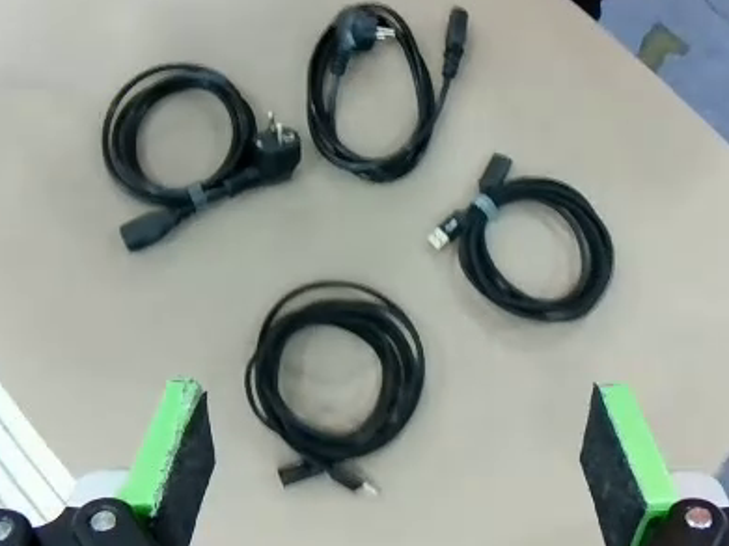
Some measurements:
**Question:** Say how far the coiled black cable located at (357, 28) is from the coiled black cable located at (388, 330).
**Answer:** Around 0.245 metres.

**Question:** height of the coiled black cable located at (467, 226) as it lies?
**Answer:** It's 0.023 metres tall.

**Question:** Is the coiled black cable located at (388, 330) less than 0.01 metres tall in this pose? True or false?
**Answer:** False.

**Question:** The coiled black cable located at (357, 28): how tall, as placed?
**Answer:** I'd say 0.034 metres.

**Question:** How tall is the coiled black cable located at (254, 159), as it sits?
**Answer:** It stands 0.041 metres high.

